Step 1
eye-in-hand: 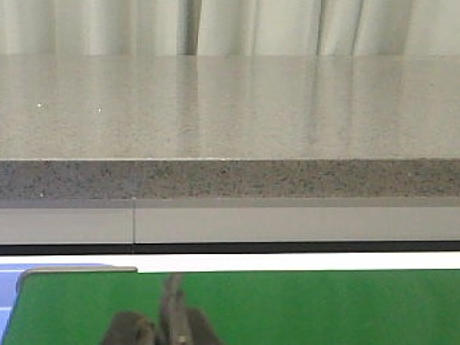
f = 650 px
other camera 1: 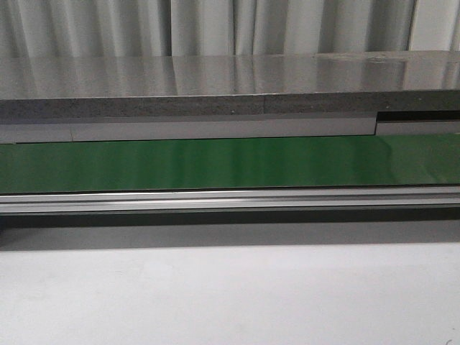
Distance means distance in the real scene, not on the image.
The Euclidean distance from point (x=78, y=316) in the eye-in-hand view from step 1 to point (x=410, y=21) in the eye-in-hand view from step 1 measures 40.7 in.
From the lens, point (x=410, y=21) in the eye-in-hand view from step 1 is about 49.5 in away.
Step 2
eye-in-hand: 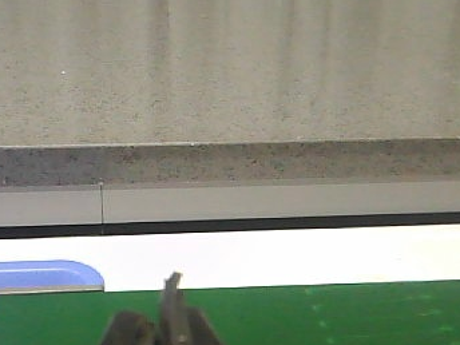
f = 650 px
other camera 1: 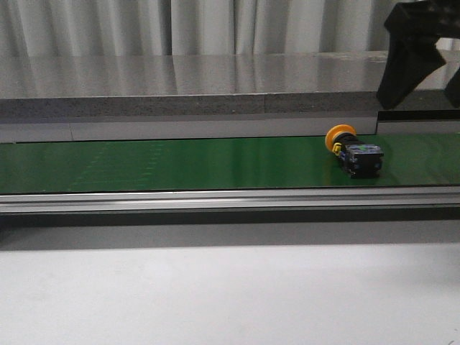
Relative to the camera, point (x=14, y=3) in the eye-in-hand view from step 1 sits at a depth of 45.4 in.
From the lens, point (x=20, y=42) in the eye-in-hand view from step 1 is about 46.3 in away.
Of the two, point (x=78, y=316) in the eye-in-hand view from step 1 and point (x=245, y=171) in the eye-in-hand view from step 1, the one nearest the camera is point (x=78, y=316) in the eye-in-hand view from step 1.
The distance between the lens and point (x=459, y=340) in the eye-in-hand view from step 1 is 14.7 in.
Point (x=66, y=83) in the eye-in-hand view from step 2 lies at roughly 27.1 in from the camera.
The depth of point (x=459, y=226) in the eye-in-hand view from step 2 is 25.9 in.
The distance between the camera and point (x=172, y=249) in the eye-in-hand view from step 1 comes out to 24.7 in.
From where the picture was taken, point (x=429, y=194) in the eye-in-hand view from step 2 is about 25.4 in away.
